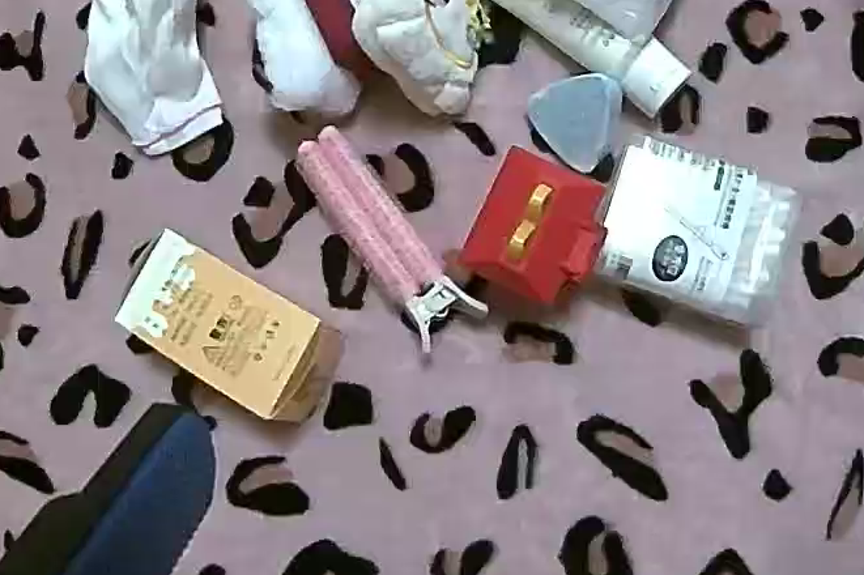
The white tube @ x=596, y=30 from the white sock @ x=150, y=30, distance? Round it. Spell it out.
Twenty-one centimetres.
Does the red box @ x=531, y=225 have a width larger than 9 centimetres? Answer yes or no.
No.
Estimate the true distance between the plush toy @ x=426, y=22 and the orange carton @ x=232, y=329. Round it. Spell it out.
Fifteen centimetres.
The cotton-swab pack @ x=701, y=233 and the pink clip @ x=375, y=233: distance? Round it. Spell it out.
Fourteen centimetres.
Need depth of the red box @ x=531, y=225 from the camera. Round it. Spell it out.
Thirty-two centimetres.
